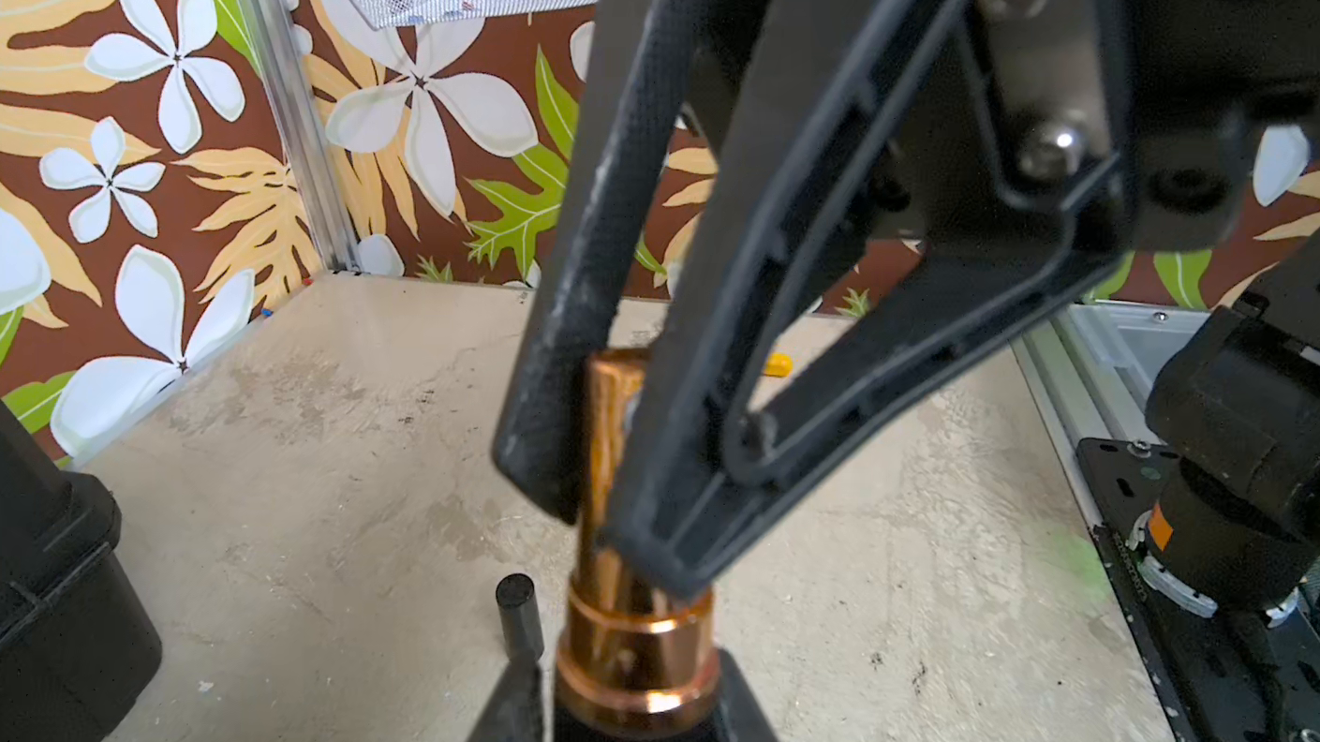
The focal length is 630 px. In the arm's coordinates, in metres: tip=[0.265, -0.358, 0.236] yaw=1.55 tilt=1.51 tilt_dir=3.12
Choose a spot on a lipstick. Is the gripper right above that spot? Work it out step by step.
Lipstick: pixel (631, 664)
Where the gripper would land: (626, 685)
Offset right in the picture ≈ 0.002 m
Offset up in the picture ≈ -0.015 m (measured parallel to the ground, though from here the point appears above the landing spot)
Picture right, in the arm's axes = (cos(yaw), sin(yaw)) = (cos(1.55), sin(1.55)) = (0.021, 1.000)
Picture up, in the arm's axes = (-sin(yaw), cos(yaw)) = (-1.000, 0.021)
Move = offset right × picture right + offset up × picture up = 0.002 × (0.021, 1.000) + (-0.015) × (-1.000, 0.021) = (0.015, 0.002) m
Target = tip + move = (0.265, -0.358) + (0.015, 0.002) = (0.280, -0.356) m
Length of the move = √(0.015² + 0.002²) = 0.015 m
Lined up (within 0.02 m)? 0.015 < 0.02, so yes
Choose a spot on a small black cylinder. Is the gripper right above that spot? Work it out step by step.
Small black cylinder: pixel (520, 613)
Where the gripper would land: (626, 685)
Offset right in the picture ≈ -0.064 m
Offset up in the picture ≈ 0.149 m
Picture right, in the arm's axes = (cos(yaw), sin(yaw)) = (cos(1.55), sin(1.55)) = (0.021, 1.000)
Picture up, in the arm's axes = (-sin(yaw), cos(yaw)) = (-1.000, 0.021)
Move = offset right × picture right + offset up × picture up = -0.064 × (0.021, 1.000) + 0.149 × (-1.000, 0.021) = (-0.150, -0.061) m
Target = tip + move = (0.265, -0.358) + (-0.150, -0.061) = (0.115, -0.419) m
Length of the move = √((-0.150)² + (-0.061)²) = 0.162 m
Lined up (within 0.02 m)? 0.162 ≥ 0.02, so no
